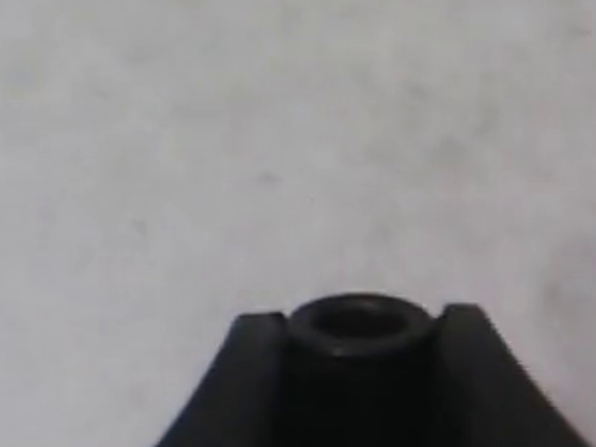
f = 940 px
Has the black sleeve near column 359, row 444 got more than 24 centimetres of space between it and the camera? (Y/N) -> N
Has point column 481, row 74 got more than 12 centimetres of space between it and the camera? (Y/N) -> Y
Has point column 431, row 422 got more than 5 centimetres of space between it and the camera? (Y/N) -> Y
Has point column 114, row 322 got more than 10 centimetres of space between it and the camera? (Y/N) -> Y
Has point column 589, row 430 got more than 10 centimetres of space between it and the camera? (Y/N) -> Y
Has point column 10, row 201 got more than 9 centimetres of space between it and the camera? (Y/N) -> Y
